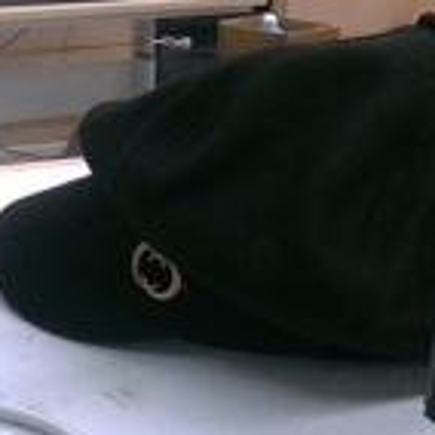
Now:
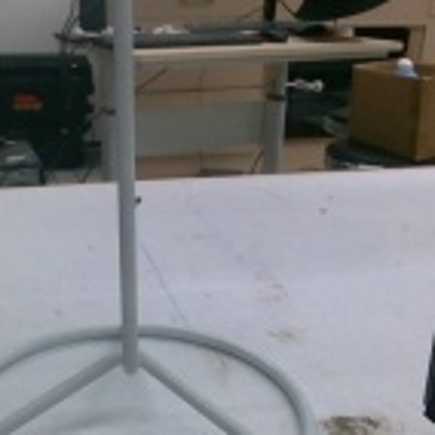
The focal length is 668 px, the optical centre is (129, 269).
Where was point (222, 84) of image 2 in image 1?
[88, 42]
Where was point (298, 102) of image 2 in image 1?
[168, 60]
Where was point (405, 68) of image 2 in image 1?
[270, 24]
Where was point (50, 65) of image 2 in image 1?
out of view
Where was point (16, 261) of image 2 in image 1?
out of view
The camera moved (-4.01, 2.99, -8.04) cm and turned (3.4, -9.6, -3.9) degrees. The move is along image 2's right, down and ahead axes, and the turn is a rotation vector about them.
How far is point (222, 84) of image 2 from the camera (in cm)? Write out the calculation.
In image 1: (88, 42)
Lens distortion: small
Corrected for the turn = (88, 42) rotated by (-3.4, 9.6, 3.9) degrees = (214, 86)
Disparity in x = 214 - 222 = -8 px, too small to triangulate
Depth by eye: about 246.4 cm
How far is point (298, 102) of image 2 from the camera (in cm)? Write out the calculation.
In image 1: (168, 60)
Lens distortion: small
Corrected for the turn = (168, 60) rotated by (-3.4, 9.6, 3.9) degrees = (294, 105)
Disparity in x = 294 - 298 = -4 px, too small to triangulate
Depth by eye: about 243.6 cm
